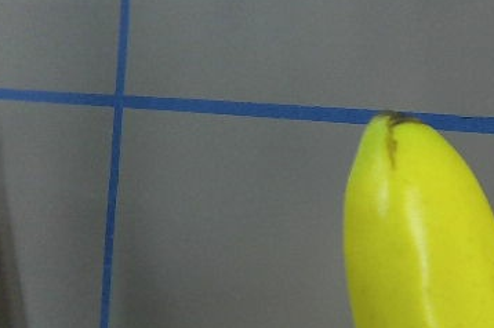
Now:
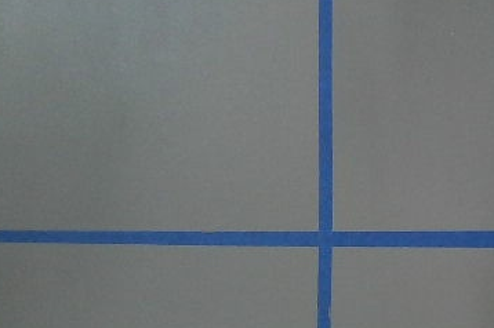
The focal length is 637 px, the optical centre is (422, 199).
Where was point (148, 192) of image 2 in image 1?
[390, 66]
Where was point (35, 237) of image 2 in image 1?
[246, 110]
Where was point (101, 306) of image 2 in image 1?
[325, 191]
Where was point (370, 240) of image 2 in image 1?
out of view
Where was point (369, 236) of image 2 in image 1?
out of view
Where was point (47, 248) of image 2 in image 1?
[261, 123]
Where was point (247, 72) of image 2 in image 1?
out of view
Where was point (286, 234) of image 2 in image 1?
out of view
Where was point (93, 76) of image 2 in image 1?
out of view
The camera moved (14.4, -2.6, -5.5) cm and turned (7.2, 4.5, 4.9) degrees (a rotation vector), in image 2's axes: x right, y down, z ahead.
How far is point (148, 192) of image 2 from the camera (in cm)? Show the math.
Same point in image 1: (390, 66)
Lens distortion: small
With the camera's turn undone = (390, 66) rotated by (-7.2, -4.5, -4.9) degrees = (333, 152)
Shift in x = 333 - 148 = 185 px
Pixels from centre = 333 - 422 = -89 px
Depth = (focal length * move right - pixels from centre * move ahead) / shift = (637 * 14.4 - (-89) * (-5.5)) / 185 = (9172.8 - 489.5) / 185 = 8683.3 / 185 = 46.9 cm
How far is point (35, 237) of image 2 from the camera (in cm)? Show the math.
Same point in image 1: (246, 110)
Lens distortion: small
With the camera's turn undone = (246, 110) rotated by (-7.2, -4.5, -4.9) degrees = (189, 207)
Shift in x = 189 - 35 = 154 px
Pixels from centre = 189 - 422 = -233 px
Depth = (focal length * move right - pixels from centre * move ahead) / shift = (637 * 14.4 - (-233) * (-5.5)) / 154 = (9172.8 - 1281.5) / 154 = 7891.3 / 154 = 51.2 cm
